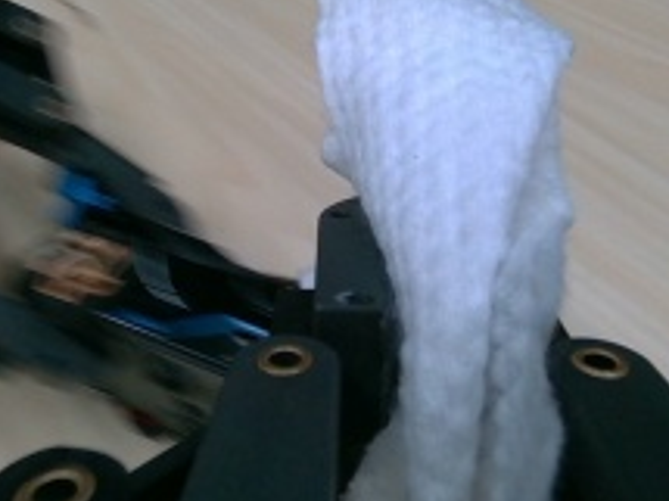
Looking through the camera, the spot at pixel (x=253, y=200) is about 0.230 m away.
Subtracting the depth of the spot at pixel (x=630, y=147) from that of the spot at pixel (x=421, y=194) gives -0.153 m.
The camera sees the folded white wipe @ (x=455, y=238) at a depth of 0.079 m.
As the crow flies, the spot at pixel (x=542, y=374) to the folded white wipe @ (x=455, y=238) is 0.018 m.
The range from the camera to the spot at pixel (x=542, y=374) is 0.075 m.
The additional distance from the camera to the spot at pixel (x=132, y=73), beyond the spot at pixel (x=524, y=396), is 0.208 m.
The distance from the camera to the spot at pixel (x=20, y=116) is 0.159 m.
